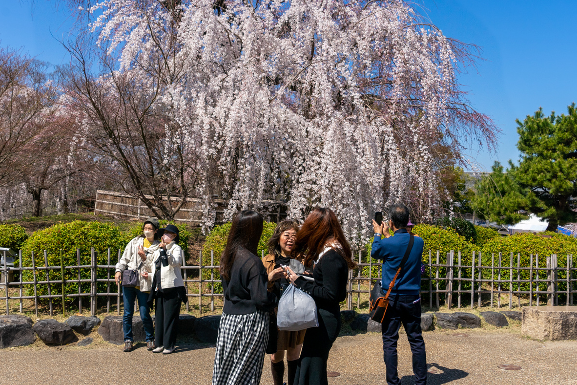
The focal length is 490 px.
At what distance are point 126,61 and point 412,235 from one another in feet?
27.3

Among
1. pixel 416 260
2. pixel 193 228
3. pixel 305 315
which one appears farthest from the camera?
pixel 193 228

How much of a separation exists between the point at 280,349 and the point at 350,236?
5645 mm

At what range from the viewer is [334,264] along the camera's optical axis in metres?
3.42

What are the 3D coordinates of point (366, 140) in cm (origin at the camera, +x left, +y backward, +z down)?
(-142, -881, -95)

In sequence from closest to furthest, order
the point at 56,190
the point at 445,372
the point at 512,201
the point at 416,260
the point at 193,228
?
the point at 416,260
the point at 445,372
the point at 193,228
the point at 56,190
the point at 512,201

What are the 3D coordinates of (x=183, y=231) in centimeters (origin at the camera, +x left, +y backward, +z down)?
(175, -819, 65)

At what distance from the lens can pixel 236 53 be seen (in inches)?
412

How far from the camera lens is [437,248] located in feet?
25.9

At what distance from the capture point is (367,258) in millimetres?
7749

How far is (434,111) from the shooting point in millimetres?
9505

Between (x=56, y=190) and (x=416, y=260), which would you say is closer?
(x=416, y=260)

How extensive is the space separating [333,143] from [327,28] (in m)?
2.59

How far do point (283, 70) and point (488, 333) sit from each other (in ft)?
20.8

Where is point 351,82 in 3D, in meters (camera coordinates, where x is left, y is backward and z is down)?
(-1.23, -9.41, -2.14)

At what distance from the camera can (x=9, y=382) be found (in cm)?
471

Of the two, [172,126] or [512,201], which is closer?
[172,126]

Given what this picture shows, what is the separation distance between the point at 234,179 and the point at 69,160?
690cm

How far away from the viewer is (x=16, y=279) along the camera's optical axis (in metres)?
7.98

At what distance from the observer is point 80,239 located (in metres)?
6.88

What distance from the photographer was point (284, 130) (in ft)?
31.2

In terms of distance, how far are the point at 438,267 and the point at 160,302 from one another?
4281 mm

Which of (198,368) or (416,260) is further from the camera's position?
(198,368)
